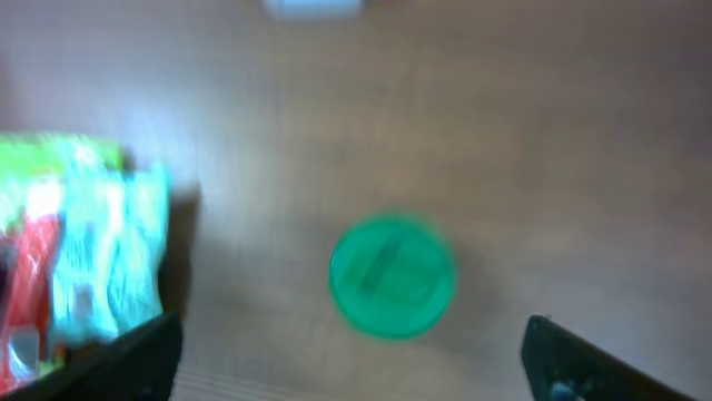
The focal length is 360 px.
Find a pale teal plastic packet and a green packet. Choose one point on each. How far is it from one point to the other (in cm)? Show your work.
Pale teal plastic packet: at (105, 277), depth ~ 24.9 cm
Green packet: at (50, 154), depth ~ 28.4 cm
Difference in the image plane ~ 11.3 cm
Depth difference = 28.4 - 24.9 = 3.5 cm
Straight-line distance = sqrt(difference in the image plane**2 + depth difference**2) = sqrt(11.3**2 + 3.5**2) = 11.8 cm
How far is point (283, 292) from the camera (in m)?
0.27
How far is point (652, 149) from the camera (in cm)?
27.1
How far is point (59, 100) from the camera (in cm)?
31.5
